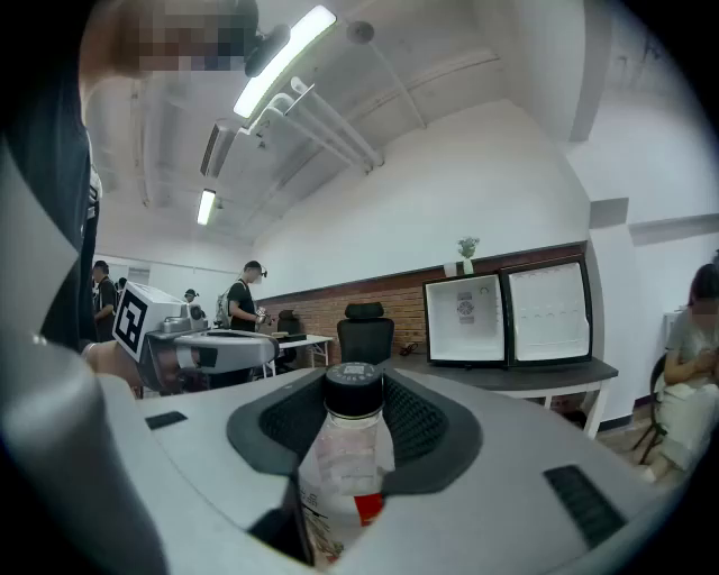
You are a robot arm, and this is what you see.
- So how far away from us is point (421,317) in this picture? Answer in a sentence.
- From the viewpoint of this photo, point (421,317) is 5.1 feet away.
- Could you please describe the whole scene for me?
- This is a wide-angle view of an indoor room with white walls, a strip of brickwork and bright ceiling lights. A bottle sits between the dark gripper jaws in the foreground, and an open, fridge-like white box stands on a table behind it. Several people are around the room, some standing on the left and one seated on the right.
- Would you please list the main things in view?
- Bottle, gripper, open white fridge-like box, tables, chairs, plant, ceiling lights, people.
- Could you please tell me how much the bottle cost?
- I'm sorry, but the photo doesn't show what the bottle cost.
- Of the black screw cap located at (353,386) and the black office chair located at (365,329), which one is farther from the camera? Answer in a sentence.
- As for the black office chair located at (365,329) and the black screw cap located at (353,386), the farther away is the black office chair.
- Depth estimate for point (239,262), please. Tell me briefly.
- The range from the camera to point (239,262) is 12.7 feet.
